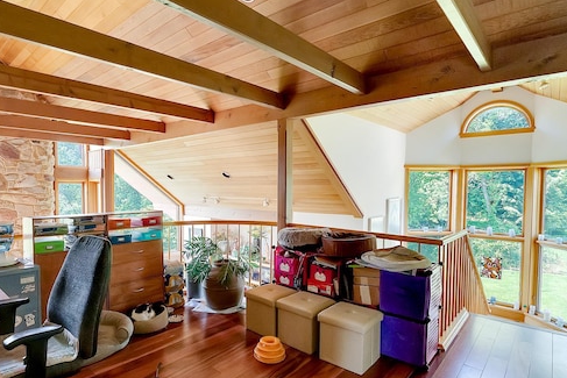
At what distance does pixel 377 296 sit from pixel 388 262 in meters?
0.32

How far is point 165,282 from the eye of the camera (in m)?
3.55

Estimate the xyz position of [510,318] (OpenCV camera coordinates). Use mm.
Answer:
(4258, 2473, 6681)

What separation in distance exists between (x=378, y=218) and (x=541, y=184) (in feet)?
9.96

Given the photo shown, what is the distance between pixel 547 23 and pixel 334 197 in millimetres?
3699

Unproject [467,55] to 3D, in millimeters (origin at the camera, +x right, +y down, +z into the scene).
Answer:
(1206, -887, 2376)

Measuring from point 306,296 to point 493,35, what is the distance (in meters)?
2.29

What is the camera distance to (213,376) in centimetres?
226

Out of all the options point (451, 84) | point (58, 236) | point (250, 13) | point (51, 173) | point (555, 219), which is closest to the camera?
point (250, 13)

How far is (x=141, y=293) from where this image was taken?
3.29m

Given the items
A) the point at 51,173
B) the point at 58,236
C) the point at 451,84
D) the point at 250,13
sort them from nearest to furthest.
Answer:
1. the point at 250,13
2. the point at 451,84
3. the point at 58,236
4. the point at 51,173

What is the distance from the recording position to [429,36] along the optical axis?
2298mm

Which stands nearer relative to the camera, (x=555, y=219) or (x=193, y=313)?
(x=193, y=313)

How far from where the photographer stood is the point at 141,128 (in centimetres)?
397

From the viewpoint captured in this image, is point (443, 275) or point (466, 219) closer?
point (443, 275)

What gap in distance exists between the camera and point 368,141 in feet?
19.2

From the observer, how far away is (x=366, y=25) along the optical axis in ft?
7.49

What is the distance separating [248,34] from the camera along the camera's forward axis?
5.18ft

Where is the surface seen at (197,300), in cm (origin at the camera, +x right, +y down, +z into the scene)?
(-103, 132, 375)

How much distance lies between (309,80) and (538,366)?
2.86 metres

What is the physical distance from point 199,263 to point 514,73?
3085 millimetres

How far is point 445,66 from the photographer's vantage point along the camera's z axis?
2.47 metres

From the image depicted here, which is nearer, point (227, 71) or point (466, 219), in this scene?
point (227, 71)
